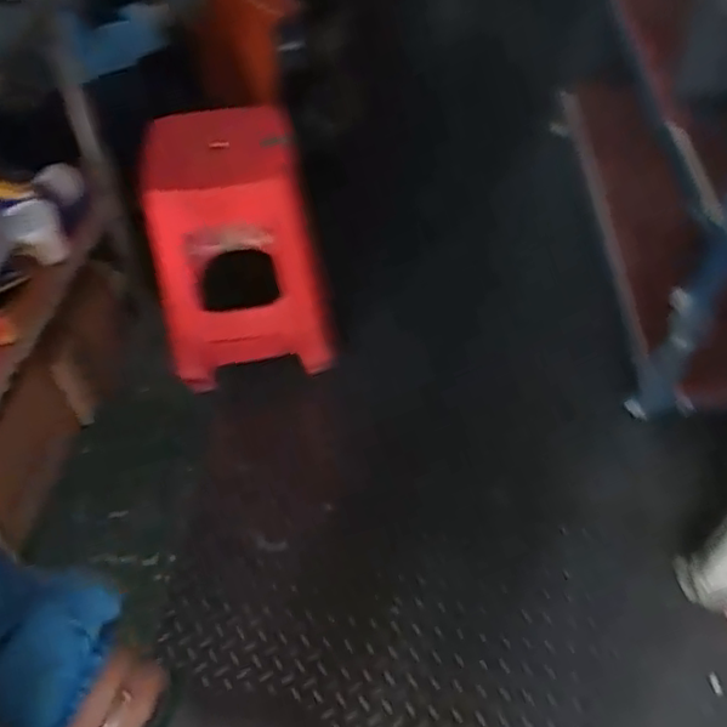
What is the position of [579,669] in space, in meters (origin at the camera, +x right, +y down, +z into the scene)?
(0.394, 0.559, 1.310)

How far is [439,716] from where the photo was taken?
1249 mm

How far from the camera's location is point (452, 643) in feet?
4.383

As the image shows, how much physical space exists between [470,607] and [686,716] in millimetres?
402

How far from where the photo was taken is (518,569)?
141.7cm

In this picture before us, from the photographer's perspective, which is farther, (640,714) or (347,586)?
(347,586)

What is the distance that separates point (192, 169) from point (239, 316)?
324 millimetres

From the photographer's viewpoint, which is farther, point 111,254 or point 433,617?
point 111,254

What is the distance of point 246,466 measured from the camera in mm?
1563

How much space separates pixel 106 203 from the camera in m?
1.651

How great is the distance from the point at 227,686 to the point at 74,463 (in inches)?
47.43

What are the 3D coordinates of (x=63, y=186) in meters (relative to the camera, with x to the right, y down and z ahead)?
(-0.637, -0.375, 1.543)

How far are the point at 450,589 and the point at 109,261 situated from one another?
1094mm

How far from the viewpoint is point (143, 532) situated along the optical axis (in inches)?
57.58

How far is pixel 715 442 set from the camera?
1.625 meters

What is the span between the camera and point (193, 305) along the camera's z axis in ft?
5.205

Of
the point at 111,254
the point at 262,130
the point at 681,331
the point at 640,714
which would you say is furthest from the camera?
the point at 111,254

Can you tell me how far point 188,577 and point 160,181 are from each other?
32.17 inches

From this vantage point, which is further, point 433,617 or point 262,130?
point 262,130

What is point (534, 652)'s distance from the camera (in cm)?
132.4

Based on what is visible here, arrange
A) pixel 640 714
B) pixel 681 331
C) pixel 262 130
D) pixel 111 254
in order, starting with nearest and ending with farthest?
pixel 640 714
pixel 681 331
pixel 262 130
pixel 111 254

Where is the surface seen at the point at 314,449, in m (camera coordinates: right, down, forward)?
(-0.106, 0.189, 1.576)

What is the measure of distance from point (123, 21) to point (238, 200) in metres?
0.606
